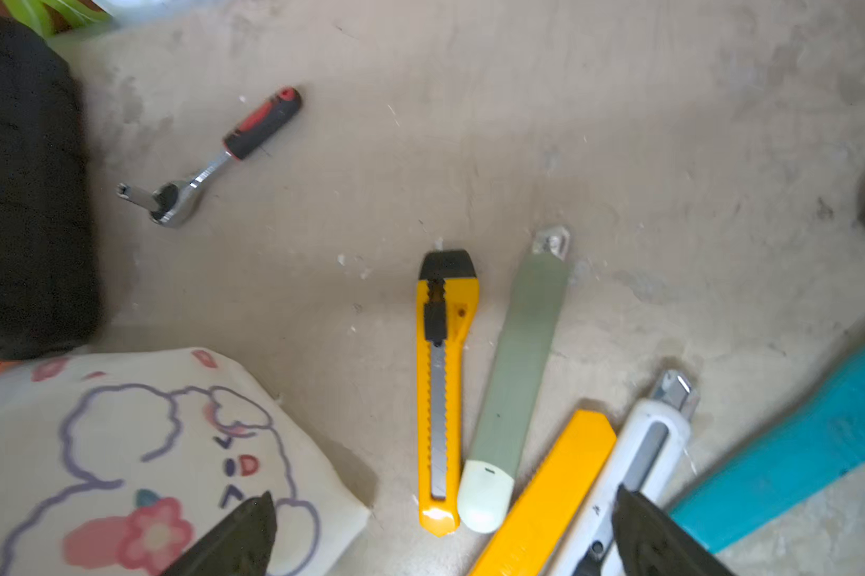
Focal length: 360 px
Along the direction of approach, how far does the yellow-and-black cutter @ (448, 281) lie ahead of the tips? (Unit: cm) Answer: 13.8 cm
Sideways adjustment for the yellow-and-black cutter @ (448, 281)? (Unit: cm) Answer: 0.3 cm to the right
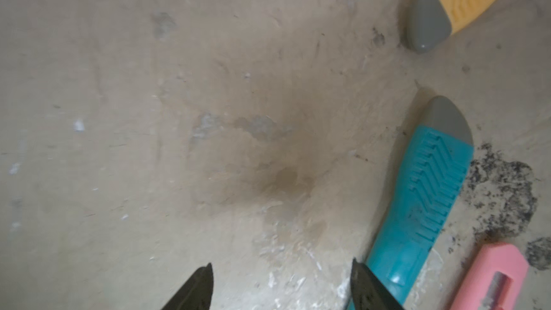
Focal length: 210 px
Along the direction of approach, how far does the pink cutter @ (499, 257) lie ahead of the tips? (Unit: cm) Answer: 2.7 cm
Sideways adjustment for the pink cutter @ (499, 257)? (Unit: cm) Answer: 12.8 cm to the right
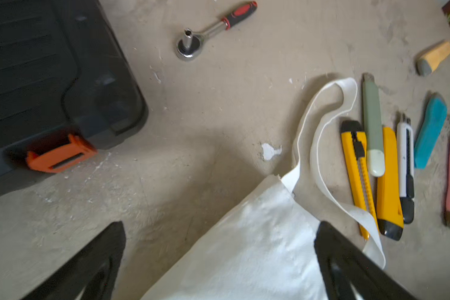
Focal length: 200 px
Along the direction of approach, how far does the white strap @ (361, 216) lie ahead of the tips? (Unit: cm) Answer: 11.5 cm
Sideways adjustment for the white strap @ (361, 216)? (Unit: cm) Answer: 17.7 cm to the right
